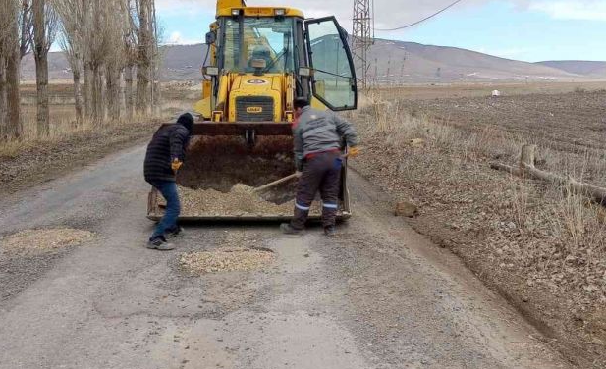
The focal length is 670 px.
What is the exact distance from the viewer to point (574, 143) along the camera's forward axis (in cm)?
1869

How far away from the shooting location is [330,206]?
8477mm

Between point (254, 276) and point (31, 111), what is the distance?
128ft

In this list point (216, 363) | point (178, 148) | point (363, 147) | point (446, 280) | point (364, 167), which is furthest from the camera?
point (363, 147)

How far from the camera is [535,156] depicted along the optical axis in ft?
39.8

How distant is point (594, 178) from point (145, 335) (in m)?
8.14

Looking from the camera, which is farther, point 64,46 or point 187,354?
point 64,46

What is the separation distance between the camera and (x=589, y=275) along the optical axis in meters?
6.27

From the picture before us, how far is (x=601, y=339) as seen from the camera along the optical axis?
5234 millimetres

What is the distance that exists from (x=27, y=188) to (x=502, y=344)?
31.9ft

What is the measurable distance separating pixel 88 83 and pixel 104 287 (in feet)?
79.4

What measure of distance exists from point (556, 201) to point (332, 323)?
419cm

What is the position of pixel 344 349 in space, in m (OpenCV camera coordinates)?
(0.30, 1.20, 4.91)

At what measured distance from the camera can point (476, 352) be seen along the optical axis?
193 inches

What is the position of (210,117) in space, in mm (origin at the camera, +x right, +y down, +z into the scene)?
(-1548, -1129, 11326)

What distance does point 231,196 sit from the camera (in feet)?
30.7

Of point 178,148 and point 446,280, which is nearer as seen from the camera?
point 446,280

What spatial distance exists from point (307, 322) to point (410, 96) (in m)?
58.9

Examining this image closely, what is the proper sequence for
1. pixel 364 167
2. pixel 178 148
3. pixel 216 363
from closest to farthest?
1. pixel 216 363
2. pixel 178 148
3. pixel 364 167

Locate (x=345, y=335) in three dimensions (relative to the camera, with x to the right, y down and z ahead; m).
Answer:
(0.32, 1.16, 5.19)

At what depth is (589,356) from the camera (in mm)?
4987

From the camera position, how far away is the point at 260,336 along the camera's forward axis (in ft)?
16.9

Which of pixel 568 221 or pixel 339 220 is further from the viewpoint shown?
pixel 339 220
